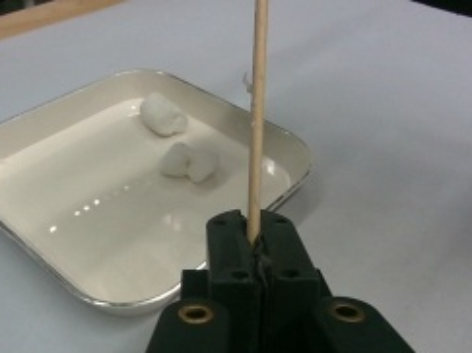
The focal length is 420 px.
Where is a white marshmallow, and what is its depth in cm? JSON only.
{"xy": [164, 119], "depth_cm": 25.9}
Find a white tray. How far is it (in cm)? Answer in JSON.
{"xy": [59, 171], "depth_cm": 23.7}
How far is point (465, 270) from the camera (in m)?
0.203
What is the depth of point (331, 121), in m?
0.287
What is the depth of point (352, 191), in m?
0.239
